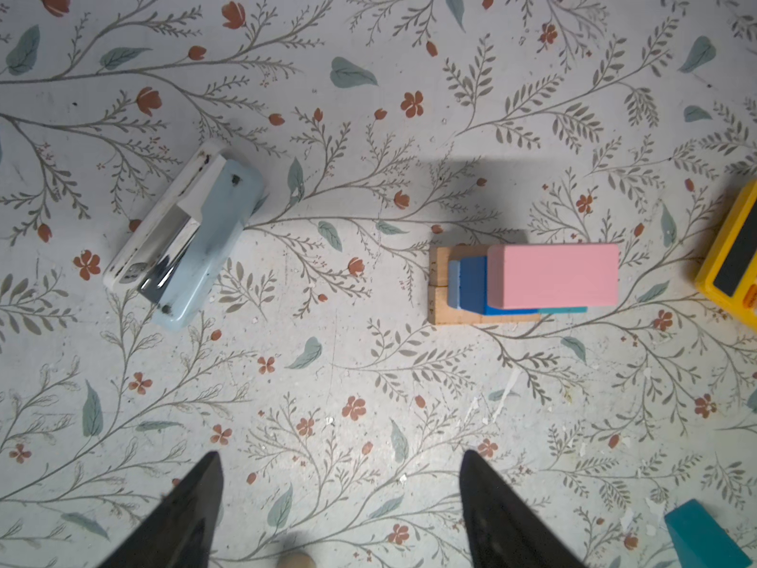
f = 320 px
1. If things can only be pushed leftward in the camera's view, which of the pale blue stapler near x=189, y=242 or the pink block near x=553, y=274 should be pushed to widen the gap between them?
the pale blue stapler
2. If I slice the image with a vertical cut through the gripper, which piece, left or right, would not contain the pink block near x=553, y=274?
left
